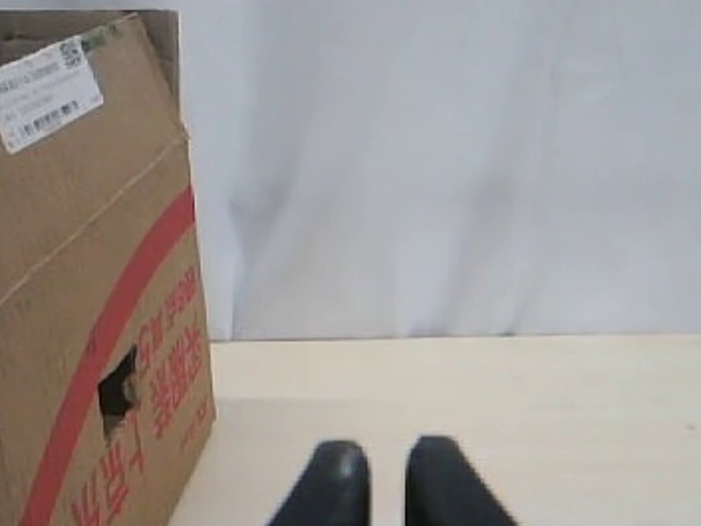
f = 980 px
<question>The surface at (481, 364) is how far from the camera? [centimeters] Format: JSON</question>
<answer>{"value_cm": 65.3}</answer>
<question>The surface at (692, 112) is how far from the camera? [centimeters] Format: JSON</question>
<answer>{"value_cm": 64.0}</answer>
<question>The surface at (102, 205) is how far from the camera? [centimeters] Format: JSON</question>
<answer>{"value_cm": 39.5}</answer>
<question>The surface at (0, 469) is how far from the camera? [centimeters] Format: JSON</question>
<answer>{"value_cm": 31.0}</answer>
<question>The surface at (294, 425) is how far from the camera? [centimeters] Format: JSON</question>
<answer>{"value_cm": 57.9}</answer>
